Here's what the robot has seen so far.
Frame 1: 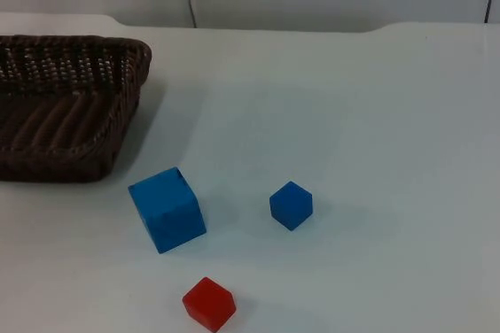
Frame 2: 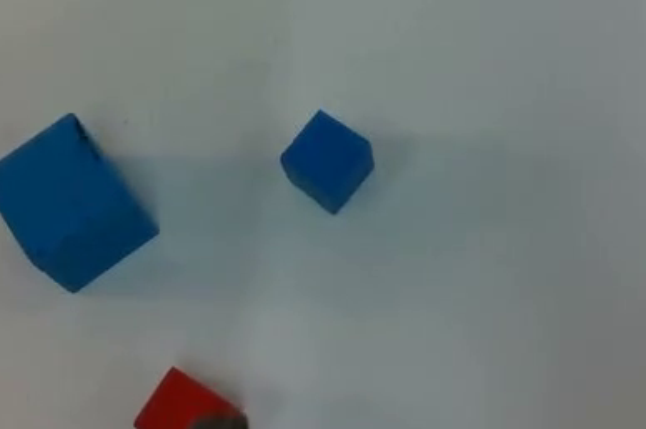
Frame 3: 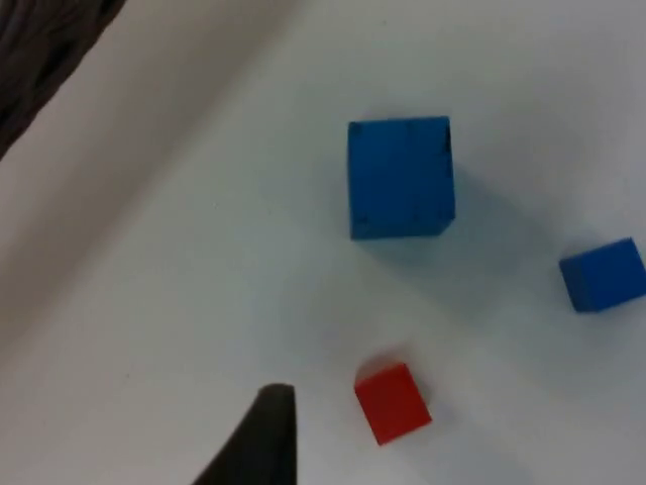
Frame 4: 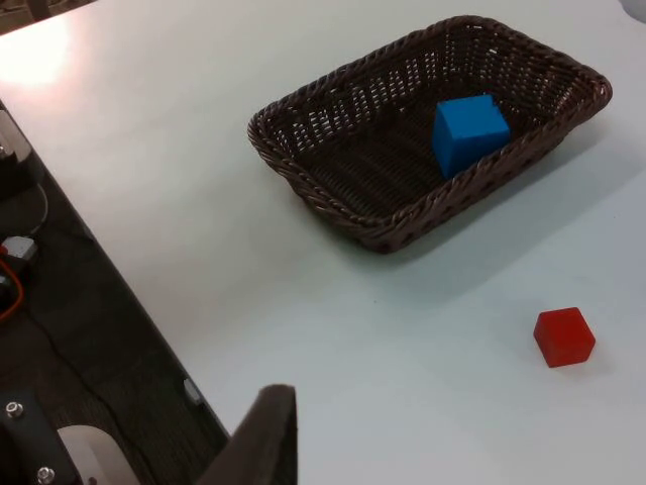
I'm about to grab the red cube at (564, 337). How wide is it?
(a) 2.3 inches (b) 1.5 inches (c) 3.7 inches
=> b
